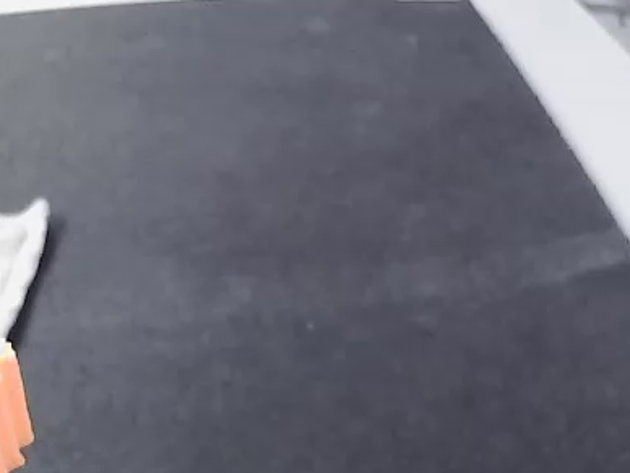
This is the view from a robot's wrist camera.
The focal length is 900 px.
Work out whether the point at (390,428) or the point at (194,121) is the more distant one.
The point at (194,121)
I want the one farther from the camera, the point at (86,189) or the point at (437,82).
The point at (437,82)
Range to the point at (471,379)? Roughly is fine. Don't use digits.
Sixteen inches
